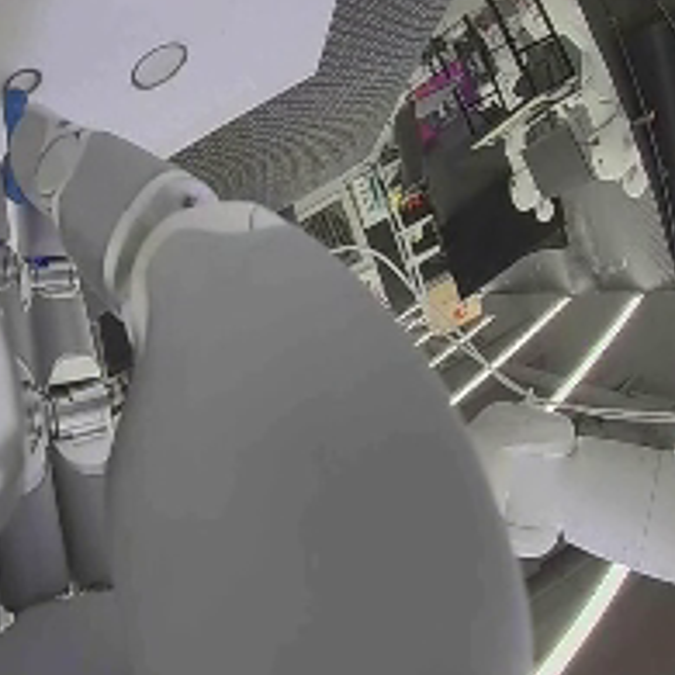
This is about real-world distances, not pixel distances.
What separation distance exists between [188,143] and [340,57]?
0.102 meters

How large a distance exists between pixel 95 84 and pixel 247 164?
0.215 metres

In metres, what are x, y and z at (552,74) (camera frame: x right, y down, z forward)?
(1.112, -0.962, 2.122)

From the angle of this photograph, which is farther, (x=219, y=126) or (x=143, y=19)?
(x=219, y=126)

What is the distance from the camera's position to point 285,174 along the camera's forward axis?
442 millimetres

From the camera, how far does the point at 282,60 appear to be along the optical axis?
0.212 m

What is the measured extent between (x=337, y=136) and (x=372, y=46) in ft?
0.526

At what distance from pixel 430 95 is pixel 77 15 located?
2216mm

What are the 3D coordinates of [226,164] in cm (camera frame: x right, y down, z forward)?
(-7.5, -9.9, 31.5)

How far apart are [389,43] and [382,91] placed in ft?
0.291

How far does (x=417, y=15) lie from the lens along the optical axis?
264 millimetres

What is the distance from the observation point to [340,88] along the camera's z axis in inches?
12.18

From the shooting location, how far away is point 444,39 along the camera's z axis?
219.0cm

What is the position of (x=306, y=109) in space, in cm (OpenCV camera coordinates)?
(-1.6, -12.5, 30.9)

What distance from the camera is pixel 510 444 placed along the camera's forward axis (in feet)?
1.452

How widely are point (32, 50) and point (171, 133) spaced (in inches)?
4.19

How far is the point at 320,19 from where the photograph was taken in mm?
196

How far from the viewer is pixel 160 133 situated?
0.195 meters

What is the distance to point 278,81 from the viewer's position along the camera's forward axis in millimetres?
231
